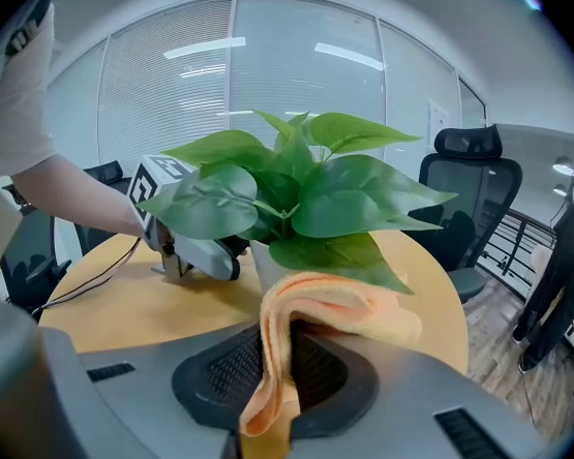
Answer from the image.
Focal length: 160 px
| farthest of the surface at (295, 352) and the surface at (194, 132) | The surface at (194, 132). |
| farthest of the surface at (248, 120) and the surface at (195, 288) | The surface at (248, 120). |
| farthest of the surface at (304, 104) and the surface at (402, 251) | The surface at (304, 104). |
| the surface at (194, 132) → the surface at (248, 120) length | 348 millimetres. |
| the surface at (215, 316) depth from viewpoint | 162 millimetres. |
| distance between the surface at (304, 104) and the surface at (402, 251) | 1015 millimetres. |
